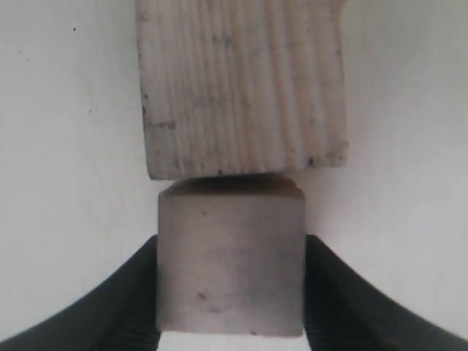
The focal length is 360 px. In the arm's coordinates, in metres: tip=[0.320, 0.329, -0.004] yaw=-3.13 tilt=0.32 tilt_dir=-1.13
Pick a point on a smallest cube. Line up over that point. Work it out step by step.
Smallest cube: at (230, 259)
Where the gripper would land: (231, 257)
Gap right in the picture ≈ 0.003 m
Gap up in the picture ≈ 0.009 m
Picture right, in the arm's axes = (cos(yaw), sin(yaw)) = (cos(-3.13), sin(-3.13)) = (-1.000, -0.012)
Picture up, in the arm's axes = (-sin(yaw), cos(yaw)) = (0.012, -1.000)
Move = gap right × picture right + gap up × picture up = 0.003 × (-1.000, -0.012) + 0.009 × (0.012, -1.000) = (-0.003, -0.009) m
Goal = tip + move = (0.320, 0.329) + (-0.003, -0.009) = (0.317, 0.320) m
Distance to move = √((-0.003)² + (-0.009)²) = 0.009 m
Lined up before moving (within 0.02 m)? 0.009 < 0.02, so yes
